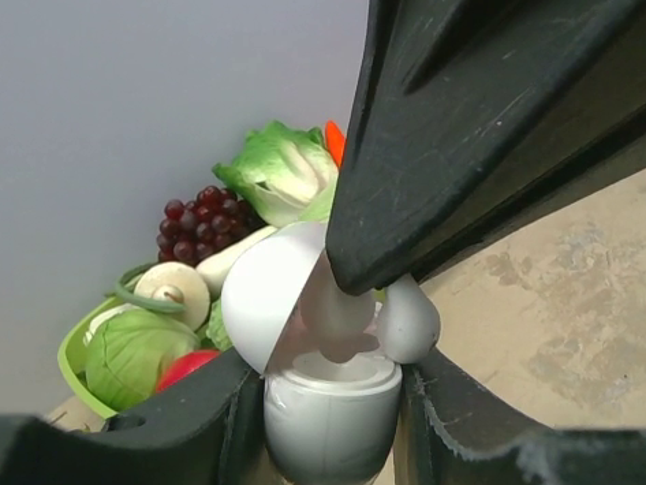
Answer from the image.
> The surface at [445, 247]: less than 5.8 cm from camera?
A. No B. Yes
A
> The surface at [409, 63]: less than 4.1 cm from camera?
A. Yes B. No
B
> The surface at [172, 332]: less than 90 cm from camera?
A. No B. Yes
B
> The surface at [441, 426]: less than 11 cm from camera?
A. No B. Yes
B
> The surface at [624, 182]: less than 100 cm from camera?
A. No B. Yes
B
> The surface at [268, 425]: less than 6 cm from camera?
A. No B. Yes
A
